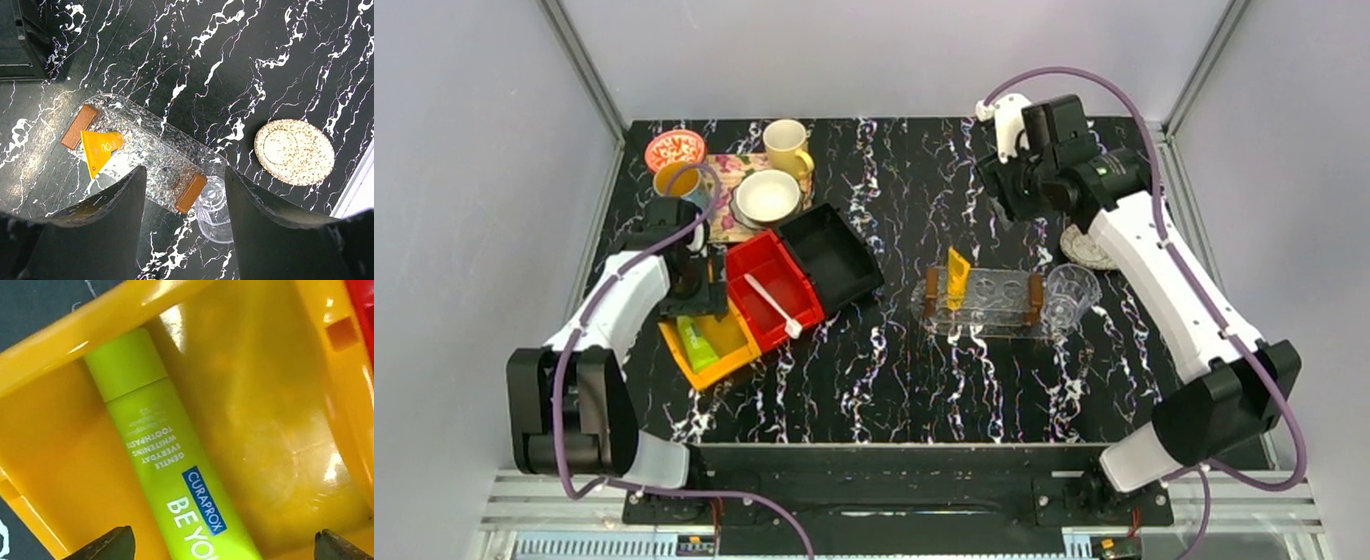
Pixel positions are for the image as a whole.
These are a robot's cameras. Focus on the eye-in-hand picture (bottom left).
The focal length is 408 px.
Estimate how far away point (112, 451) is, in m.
0.19
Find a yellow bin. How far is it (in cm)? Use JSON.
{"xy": [28, 457], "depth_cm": 14.1}
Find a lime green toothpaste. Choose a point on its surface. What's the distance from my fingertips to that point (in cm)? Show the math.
Where the fingertips would meet: at (222, 533), depth ≈ 14.9 cm
Lime green toothpaste: at (177, 496), depth ≈ 17.0 cm
Forward = object depth − fingertip depth = 17.0 − 14.9 = 2.1 cm
Right of the fingertips ≈ -1.9 cm
Down from the fingertips ≈ -1.3 cm
Straight-line distance = √(forward² + right² + down²) = √(2.1² + (-1.9)² + (-1.3)²) = 3.1 cm
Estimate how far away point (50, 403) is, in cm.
15.3
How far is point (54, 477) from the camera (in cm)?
15.2
